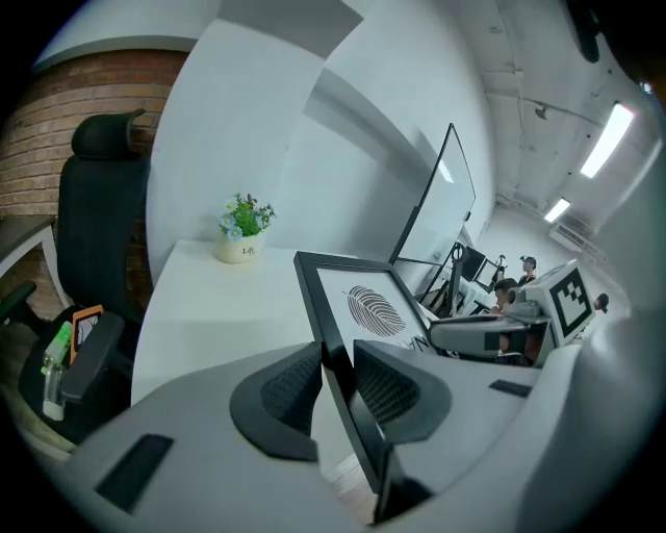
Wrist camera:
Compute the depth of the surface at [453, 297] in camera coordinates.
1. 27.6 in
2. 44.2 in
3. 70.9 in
2
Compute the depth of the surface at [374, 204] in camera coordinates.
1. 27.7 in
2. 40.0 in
2
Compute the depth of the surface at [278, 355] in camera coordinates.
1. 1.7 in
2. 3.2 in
2
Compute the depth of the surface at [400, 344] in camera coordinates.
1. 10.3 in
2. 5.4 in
2
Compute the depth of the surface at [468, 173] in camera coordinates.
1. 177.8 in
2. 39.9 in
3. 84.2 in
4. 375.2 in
2
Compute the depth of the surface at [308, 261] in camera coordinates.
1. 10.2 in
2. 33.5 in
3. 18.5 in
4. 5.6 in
4
